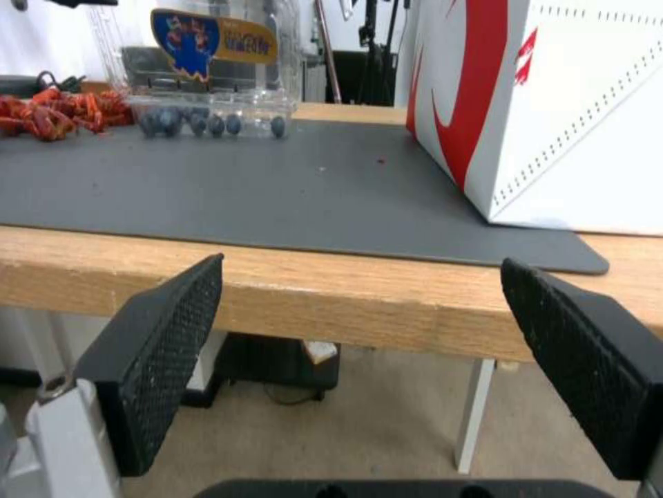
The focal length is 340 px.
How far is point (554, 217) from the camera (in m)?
0.198
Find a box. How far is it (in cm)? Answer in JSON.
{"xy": [535, 104], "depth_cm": 18.0}
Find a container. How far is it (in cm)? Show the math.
Location: (204, 68)
Endpoints: (106, 69), (300, 69)
Size in the image = 300 - 106 = 194 px
Real size ≈ 22.7 cm
Depth = focal length · real size / size in the image = 340 · 22.7 / 194 = 39.8 cm
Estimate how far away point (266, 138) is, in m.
0.426
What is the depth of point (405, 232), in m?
0.193
